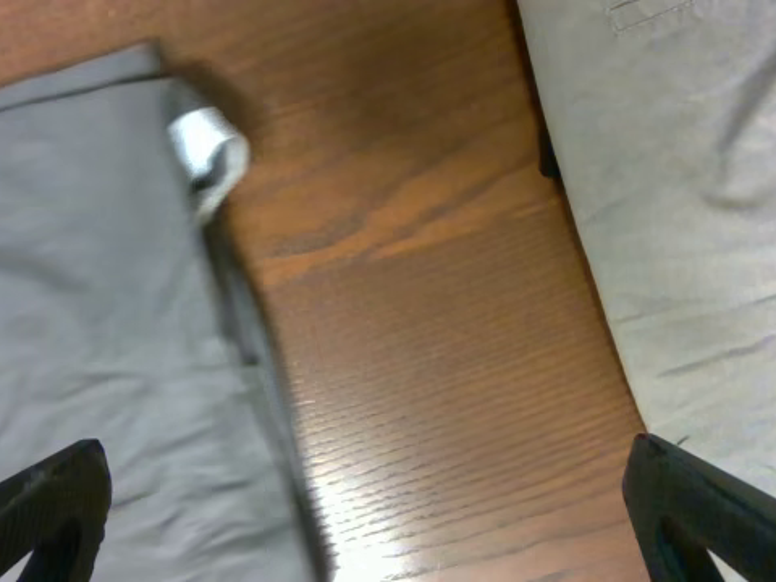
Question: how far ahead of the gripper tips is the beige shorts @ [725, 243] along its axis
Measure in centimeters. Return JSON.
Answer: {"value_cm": 14.7}

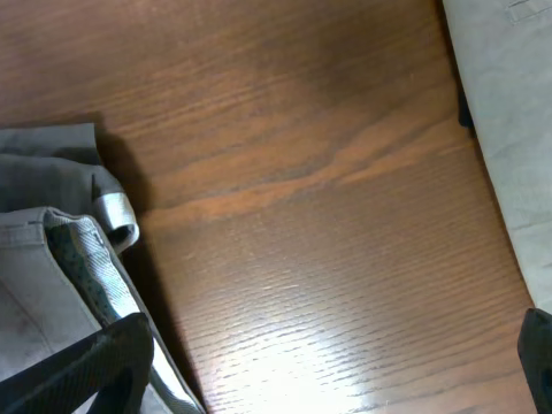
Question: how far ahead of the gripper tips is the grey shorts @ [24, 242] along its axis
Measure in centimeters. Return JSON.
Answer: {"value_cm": 12.0}

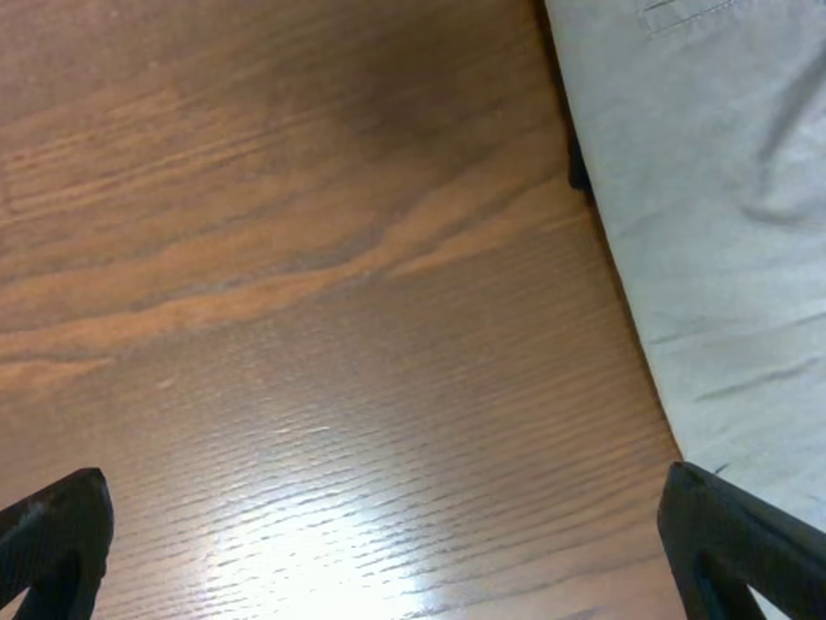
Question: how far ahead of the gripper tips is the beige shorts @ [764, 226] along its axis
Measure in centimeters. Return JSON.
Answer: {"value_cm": 15.1}

